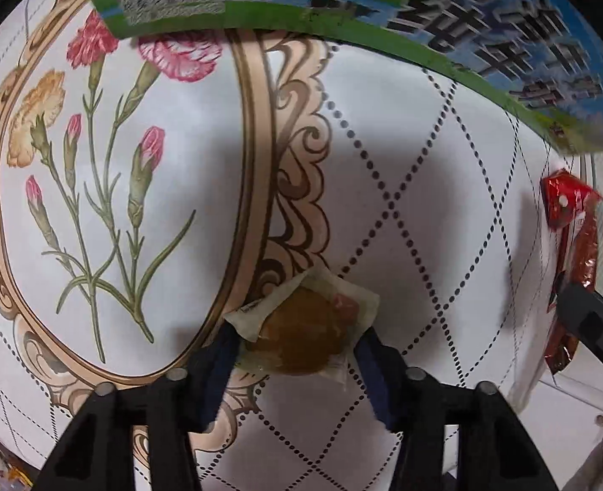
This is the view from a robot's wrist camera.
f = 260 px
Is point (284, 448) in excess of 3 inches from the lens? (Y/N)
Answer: Y.
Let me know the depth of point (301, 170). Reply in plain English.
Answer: Looks like 3.5 inches.
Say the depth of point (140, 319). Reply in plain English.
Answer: Roughly 3.3 inches from the viewpoint.
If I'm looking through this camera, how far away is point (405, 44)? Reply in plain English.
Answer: 3.0 inches.
